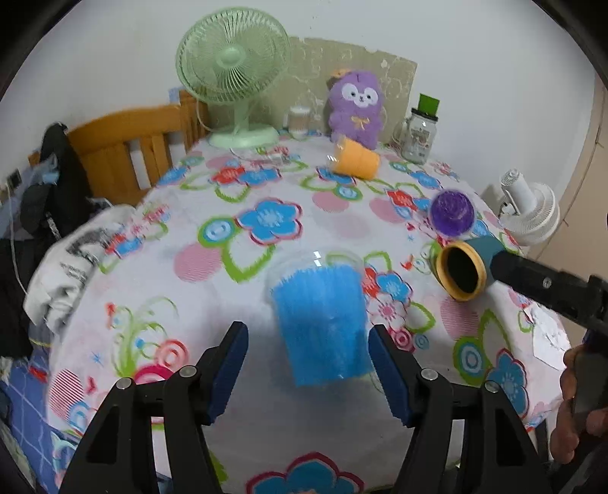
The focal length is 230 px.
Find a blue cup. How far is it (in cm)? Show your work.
Position in the image: (323, 319)
Opposite edges: (312, 267), (336, 380)
Size in pixels = √((336 - 312)² + (380 - 267)²) = 116 px
True size ≈ 7.1 cm
Distance = focal length · true size / size in pixels = 230 · 7.1 / 116 = 14.1 cm
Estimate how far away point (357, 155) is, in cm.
34.9
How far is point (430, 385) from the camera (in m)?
0.065
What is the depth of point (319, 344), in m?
0.132
